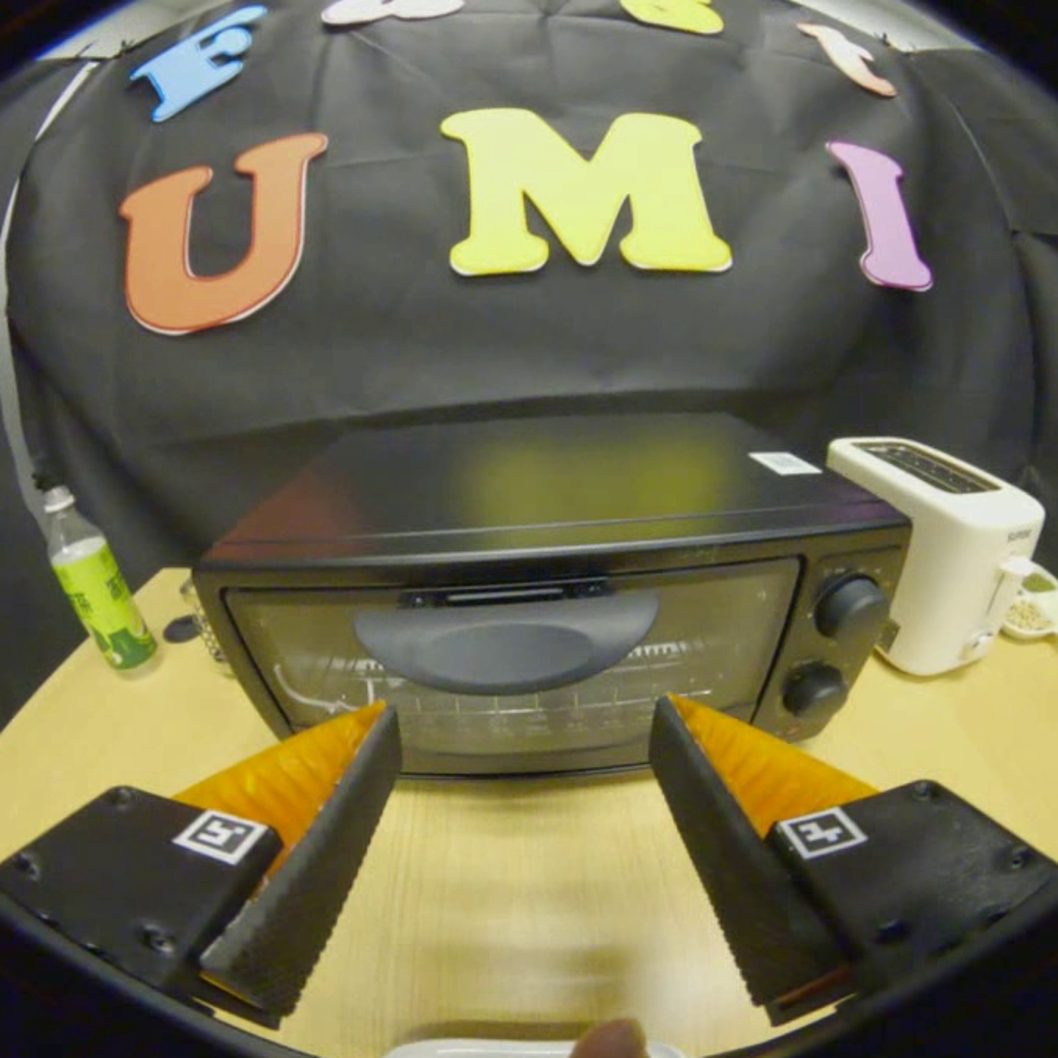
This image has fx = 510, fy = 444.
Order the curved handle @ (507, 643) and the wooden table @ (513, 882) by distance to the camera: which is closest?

curved handle

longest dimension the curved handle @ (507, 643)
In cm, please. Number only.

9.6

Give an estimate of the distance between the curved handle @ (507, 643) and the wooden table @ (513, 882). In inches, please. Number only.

6.9

